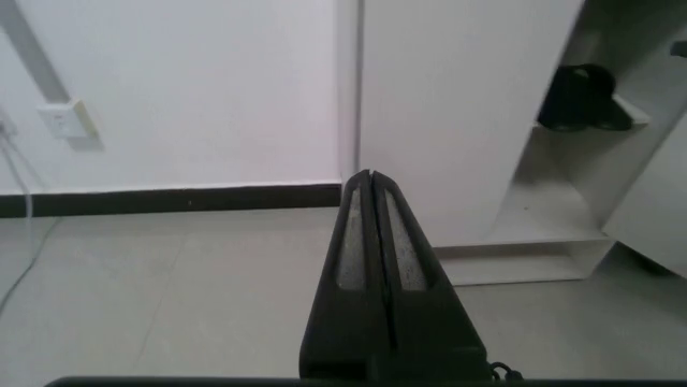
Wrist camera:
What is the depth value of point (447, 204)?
It's 50.9 centimetres away.

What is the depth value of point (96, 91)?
It's 61.3 centimetres away.

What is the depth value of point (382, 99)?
It's 39.6 centimetres away.

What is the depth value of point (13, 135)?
It's 65.2 centimetres away.

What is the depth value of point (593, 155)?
It's 59.7 centimetres away.

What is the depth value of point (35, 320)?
It's 60.0 centimetres away.

